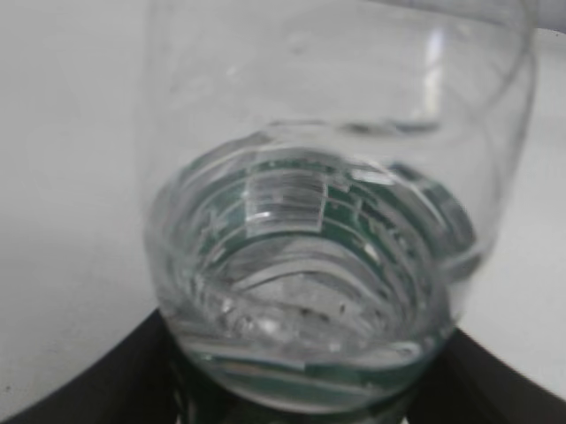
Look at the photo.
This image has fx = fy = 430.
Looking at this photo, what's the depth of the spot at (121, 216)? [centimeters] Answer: ~20.6 centimeters
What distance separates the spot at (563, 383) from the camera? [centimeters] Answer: ~15.8 centimeters
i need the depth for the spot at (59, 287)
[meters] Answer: ~0.171 meters
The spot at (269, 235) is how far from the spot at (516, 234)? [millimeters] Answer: ~127 millimeters
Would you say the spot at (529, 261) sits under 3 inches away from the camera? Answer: Nope
